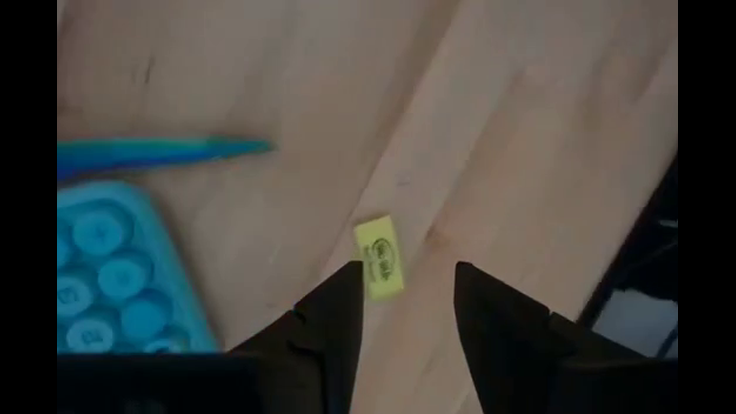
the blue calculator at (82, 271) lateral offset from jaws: 12.6 centimetres to the left
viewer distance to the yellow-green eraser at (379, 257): 21.8 centimetres
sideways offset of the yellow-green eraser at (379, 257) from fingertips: 1.0 centimetres to the left
